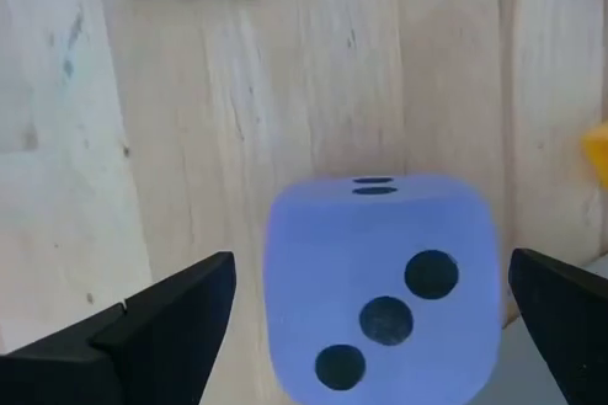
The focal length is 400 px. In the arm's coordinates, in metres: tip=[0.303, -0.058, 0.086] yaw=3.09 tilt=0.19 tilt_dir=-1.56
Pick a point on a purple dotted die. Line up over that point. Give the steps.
Purple dotted die: at (382, 291)
Spot straight below the gripper: (366, 247)
Gap right in the picture ≈ 0.005 m
Gap up in the picture ≈ -0.014 m
Picture right, in the arm's axes = (cos(yaw), sin(yaw)) = (cos(3.09), sin(3.09)) = (-0.999, 0.052)
Picture up, in the arm's axes = (-sin(yaw), cos(yaw)) = (-0.052, -0.999)
Move = gap right * picture right + gap up * picture up = 0.005 * (-0.999, 0.052) + (-0.014) * (-0.052, -0.999) = (-0.004, 0.014) m
Goal = tip + move = (0.303, -0.058) + (-0.004, 0.014) = (0.299, -0.044) m
Distance to move = sqrt((-0.004)^2 + 0.014^2) = 0.015 m
Already lined up (within 0.02 m)? 0.015 < 0.02, so yes
